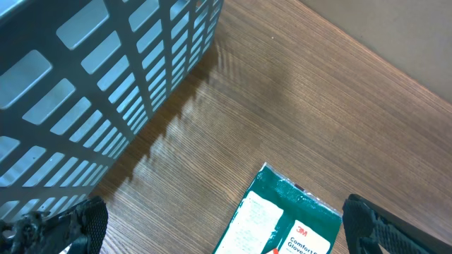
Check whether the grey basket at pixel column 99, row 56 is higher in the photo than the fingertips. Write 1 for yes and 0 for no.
1
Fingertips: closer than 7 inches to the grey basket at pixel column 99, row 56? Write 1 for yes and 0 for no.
1
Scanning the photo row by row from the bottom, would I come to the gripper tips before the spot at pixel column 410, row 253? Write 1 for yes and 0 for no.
0
